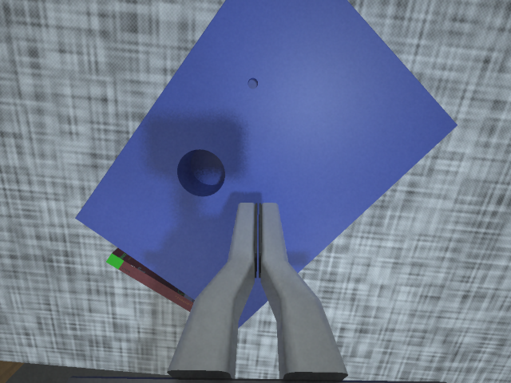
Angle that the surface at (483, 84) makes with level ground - 0°
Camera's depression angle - 74°
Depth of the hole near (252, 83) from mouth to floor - 3 millimeters
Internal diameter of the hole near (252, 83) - 5 millimeters
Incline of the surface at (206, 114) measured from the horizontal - 0°
